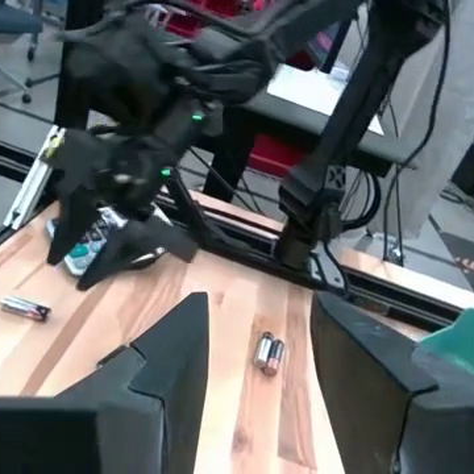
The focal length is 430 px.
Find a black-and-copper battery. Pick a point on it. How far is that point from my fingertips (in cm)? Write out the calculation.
Where the fingertips would meet: pixel (259, 311), depth: about 10.9 cm
Black-and-copper battery: pixel (17, 307), depth: about 43.5 cm
Forward = object depth - fingertip depth = 43.5 - 10.9 = 32.6 cm
Right of the fingertips: about -21.5 cm
Down from the fingertips: about 5.2 cm
Straight-line distance = sqrt(forward^2 + right^2 + down^2) = sqrt(32.6^2 + (-21.5)^2 + 5.2^2) = 39.4 cm
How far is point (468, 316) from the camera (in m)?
0.565
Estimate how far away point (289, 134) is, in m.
0.925
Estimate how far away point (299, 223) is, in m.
0.611
